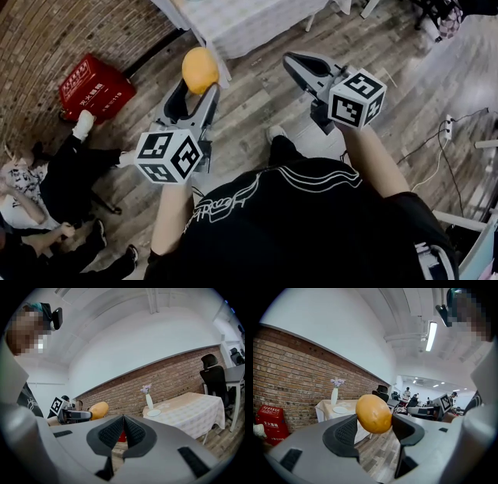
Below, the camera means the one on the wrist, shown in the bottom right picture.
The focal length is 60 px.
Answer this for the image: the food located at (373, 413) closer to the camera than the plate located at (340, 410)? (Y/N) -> Y
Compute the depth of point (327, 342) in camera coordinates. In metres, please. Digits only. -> 0.533
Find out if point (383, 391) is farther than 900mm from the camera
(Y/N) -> Y
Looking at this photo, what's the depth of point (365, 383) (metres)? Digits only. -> 1.544
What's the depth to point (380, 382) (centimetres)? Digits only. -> 226.6
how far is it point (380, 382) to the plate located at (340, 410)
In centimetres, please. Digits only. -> 186.1
